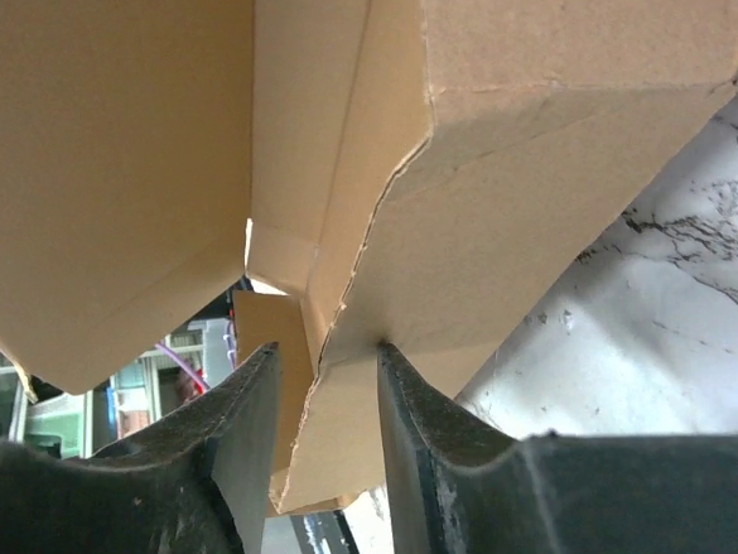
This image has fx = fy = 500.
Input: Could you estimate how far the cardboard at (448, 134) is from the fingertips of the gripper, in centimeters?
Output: approximately 8 cm
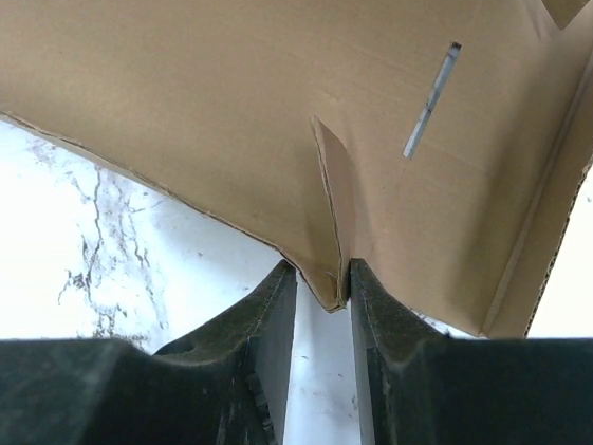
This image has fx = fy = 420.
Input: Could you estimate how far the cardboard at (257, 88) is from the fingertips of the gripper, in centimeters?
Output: approximately 9 cm
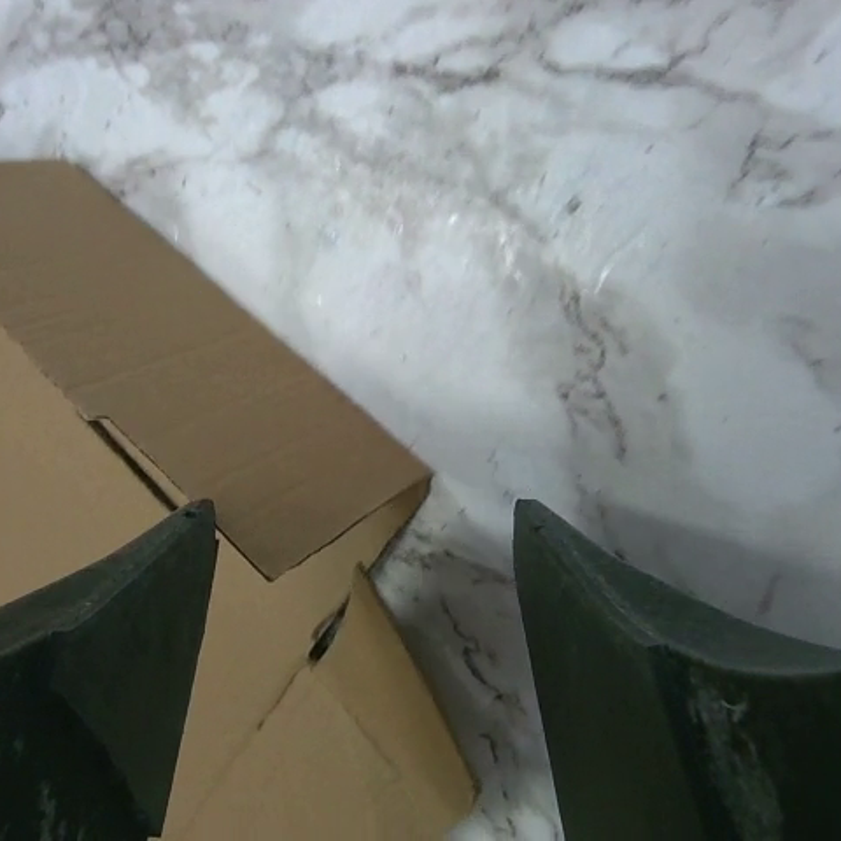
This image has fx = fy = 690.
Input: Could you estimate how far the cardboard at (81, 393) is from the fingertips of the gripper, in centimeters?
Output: approximately 8 cm
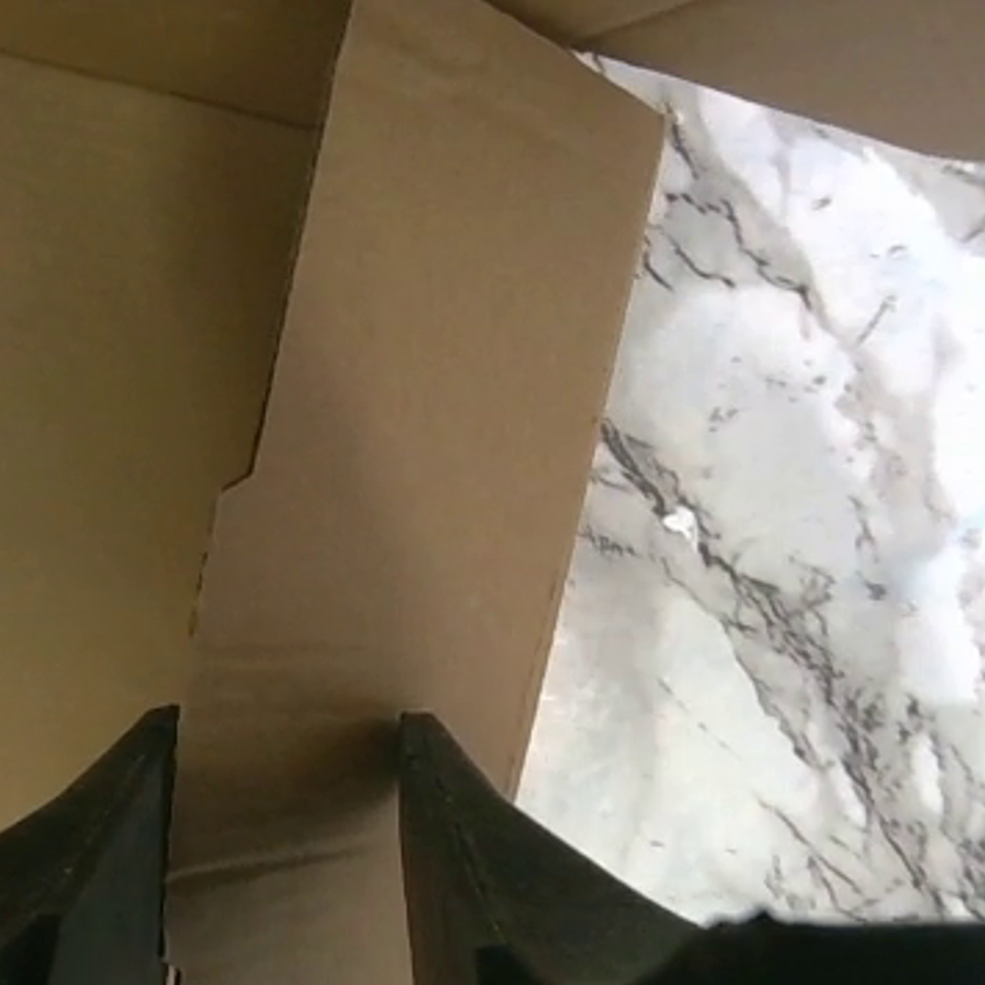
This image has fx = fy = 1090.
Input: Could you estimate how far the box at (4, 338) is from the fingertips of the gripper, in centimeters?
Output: approximately 11 cm
